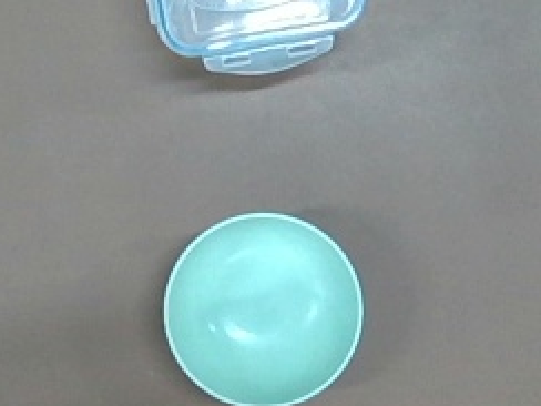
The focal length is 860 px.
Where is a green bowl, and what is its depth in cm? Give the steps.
Location: (264, 309)
Opposite edges: (165, 311), (362, 311)
Size in the image = 362 - 165 = 197 px
Actual size ≈ 13.6 cm
Depth = focal length * actual size / size in the image = 860 * 13.6 / 197 = 59.4 cm
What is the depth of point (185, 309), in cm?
59.6
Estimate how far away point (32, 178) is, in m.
0.606
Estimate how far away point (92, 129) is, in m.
0.601
